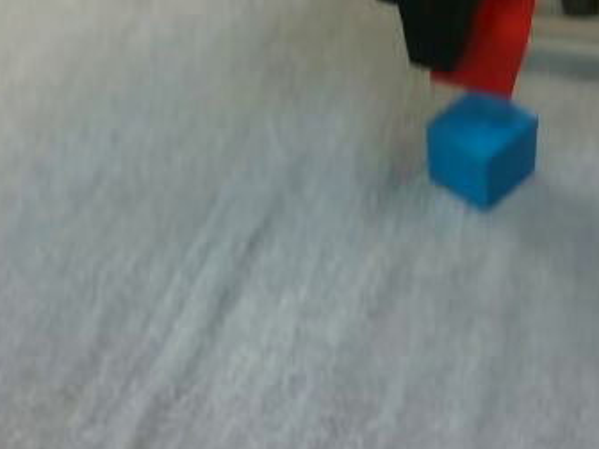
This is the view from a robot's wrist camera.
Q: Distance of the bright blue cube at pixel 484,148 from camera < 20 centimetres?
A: no
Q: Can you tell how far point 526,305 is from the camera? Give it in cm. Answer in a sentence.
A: Its depth is about 47.9 centimetres.
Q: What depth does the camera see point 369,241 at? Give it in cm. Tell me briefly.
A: Roughly 51.4 centimetres.
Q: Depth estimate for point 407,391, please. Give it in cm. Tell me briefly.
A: 45.7 centimetres or so.
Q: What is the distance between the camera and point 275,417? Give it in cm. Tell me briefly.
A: Looks like 45.7 centimetres.
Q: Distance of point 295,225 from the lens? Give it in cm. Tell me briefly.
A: 52.4 centimetres from the camera.
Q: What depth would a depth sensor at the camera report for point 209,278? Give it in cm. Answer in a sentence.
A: Its depth is about 50.8 centimetres.
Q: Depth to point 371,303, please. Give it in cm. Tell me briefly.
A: Approximately 48.9 centimetres.
